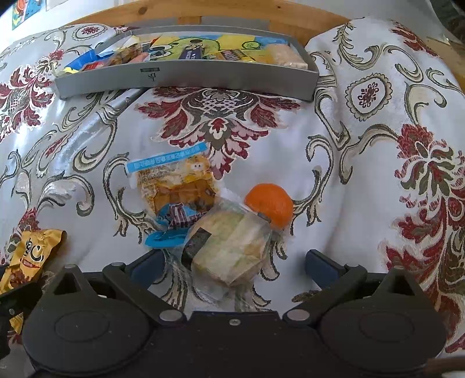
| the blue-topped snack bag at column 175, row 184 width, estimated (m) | 0.060 |
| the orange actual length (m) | 0.036 |
